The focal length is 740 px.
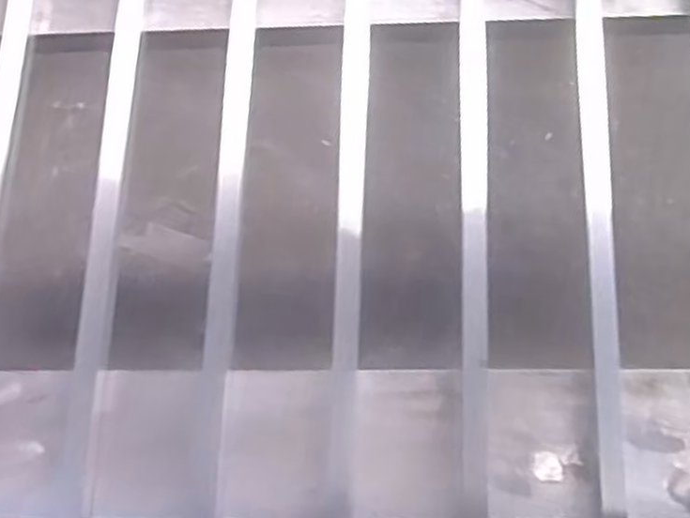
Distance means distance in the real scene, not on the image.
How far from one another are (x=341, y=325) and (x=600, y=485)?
1.009 ft

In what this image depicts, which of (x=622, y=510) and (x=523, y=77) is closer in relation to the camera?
(x=622, y=510)

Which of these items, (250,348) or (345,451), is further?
(250,348)

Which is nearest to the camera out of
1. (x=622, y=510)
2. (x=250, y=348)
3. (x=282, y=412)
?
(x=622, y=510)

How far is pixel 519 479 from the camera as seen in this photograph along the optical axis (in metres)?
0.779

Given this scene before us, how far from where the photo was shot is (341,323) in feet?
2.610

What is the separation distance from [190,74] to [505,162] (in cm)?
100.0

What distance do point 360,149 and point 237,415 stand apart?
31.5cm

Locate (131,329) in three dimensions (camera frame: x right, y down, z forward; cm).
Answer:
(-46.0, 15.1, 165.1)

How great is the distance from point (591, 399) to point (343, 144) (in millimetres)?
380

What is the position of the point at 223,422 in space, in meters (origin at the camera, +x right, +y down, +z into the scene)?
(-0.124, 0.169, 0.791)

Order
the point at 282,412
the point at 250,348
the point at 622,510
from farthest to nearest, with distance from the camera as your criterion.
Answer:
the point at 250,348
the point at 282,412
the point at 622,510

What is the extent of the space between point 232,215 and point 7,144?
0.292m

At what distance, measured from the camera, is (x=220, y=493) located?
781 millimetres

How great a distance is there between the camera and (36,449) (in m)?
0.817

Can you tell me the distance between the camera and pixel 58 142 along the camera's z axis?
5.967 ft

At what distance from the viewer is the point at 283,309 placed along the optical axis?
1.509 metres

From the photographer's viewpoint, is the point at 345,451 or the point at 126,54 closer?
the point at 345,451

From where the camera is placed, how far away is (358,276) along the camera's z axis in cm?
79.9

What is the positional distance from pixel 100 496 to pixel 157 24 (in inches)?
21.27

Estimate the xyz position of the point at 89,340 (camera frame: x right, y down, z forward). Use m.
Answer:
(-0.270, 0.085, 0.812)

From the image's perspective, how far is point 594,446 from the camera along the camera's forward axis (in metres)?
0.767

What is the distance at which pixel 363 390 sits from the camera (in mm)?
772
